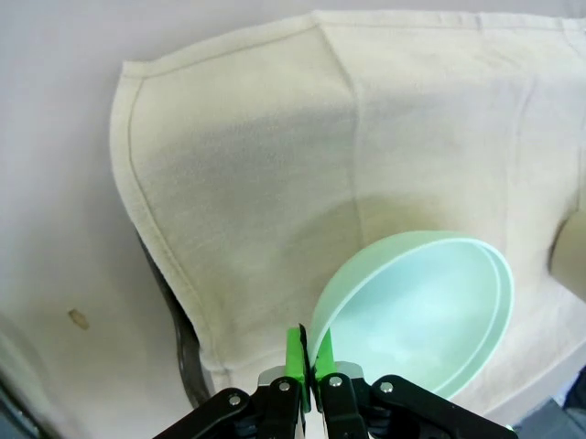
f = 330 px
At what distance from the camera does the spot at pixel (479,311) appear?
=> Estimated at 0.154 metres.
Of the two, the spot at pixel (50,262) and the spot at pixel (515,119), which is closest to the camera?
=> Closer: the spot at pixel (50,262)
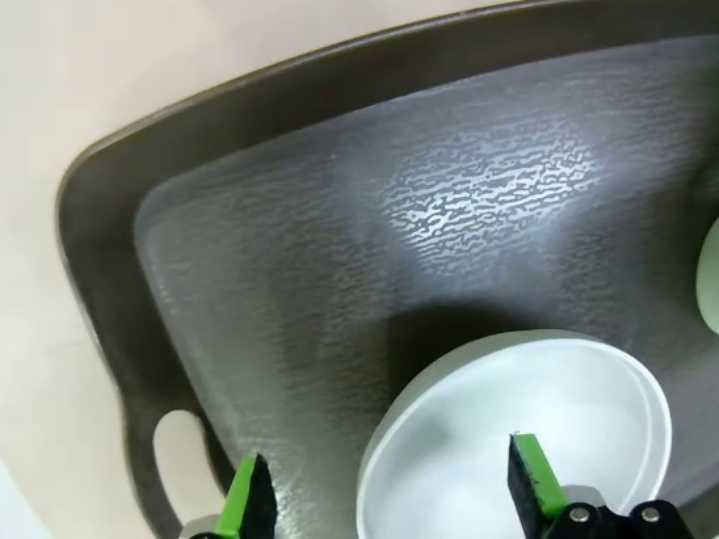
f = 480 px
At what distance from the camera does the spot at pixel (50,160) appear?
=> Estimated at 0.144 metres.
